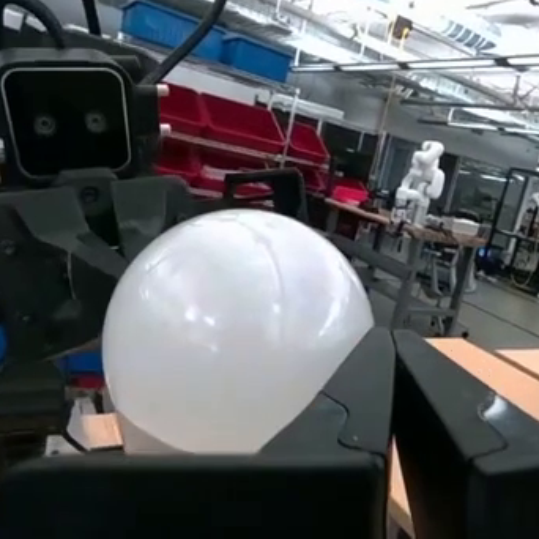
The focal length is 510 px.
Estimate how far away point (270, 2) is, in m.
4.654
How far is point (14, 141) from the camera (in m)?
0.203
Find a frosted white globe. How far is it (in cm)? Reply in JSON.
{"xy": [237, 325], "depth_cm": 9.5}
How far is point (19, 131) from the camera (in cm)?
20.4
